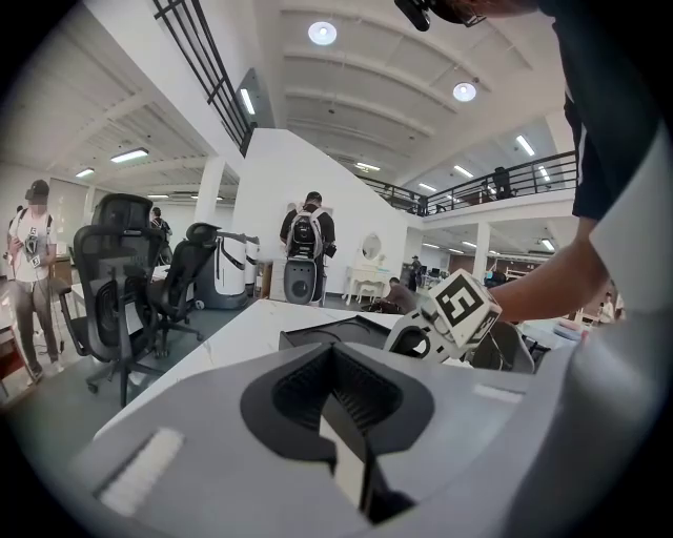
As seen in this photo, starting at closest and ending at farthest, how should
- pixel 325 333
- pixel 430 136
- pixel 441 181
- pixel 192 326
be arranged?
1. pixel 325 333
2. pixel 192 326
3. pixel 430 136
4. pixel 441 181

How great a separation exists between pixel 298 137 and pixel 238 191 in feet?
5.63

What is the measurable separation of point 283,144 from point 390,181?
4.71 m

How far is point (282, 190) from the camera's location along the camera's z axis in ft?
9.42

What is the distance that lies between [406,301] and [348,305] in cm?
115.5

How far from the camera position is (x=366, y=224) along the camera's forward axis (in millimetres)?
3367

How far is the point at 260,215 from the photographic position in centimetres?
283.3

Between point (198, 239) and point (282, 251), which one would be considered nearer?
point (198, 239)

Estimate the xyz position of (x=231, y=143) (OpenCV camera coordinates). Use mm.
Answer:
(-1704, -2062, 1989)

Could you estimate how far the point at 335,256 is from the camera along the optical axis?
327.6 centimetres

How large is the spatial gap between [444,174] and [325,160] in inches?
173.47

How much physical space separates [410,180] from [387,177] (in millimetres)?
1209

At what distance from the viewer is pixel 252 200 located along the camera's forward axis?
2.77 metres

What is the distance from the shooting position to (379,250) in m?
3.51

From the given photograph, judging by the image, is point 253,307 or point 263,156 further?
point 263,156

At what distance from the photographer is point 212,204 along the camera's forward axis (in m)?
2.04

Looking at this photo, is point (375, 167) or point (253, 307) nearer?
point (253, 307)

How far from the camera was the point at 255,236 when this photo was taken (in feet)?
9.11

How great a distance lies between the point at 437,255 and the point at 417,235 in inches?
48.96

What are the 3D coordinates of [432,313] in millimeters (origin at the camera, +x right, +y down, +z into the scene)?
(145, 70, 206)

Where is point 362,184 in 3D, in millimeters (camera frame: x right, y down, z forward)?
(633, -1822, 3270)

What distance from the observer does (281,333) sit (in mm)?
297

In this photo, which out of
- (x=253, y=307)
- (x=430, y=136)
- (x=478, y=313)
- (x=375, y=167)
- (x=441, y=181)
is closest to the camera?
(x=478, y=313)
